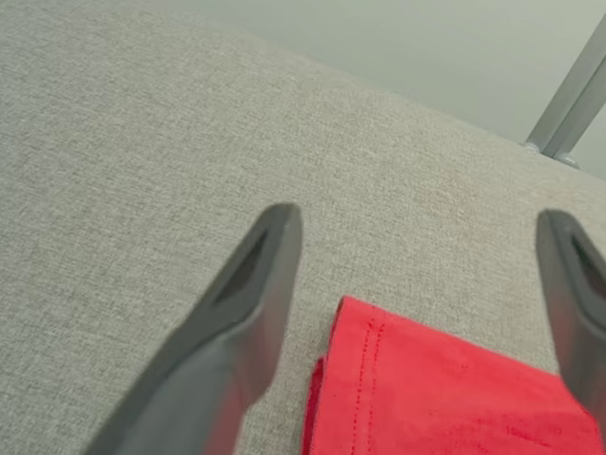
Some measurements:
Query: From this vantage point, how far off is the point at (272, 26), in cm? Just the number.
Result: 64.9
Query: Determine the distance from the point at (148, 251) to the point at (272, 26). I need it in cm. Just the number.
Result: 47.1
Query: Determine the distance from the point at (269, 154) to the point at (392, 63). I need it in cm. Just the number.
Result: 39.8
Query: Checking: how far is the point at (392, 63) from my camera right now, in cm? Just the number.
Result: 65.7
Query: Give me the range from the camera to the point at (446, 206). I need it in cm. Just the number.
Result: 32.0
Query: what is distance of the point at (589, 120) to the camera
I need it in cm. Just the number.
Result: 67.5
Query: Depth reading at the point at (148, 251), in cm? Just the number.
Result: 23.8
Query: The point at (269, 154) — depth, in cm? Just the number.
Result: 30.7
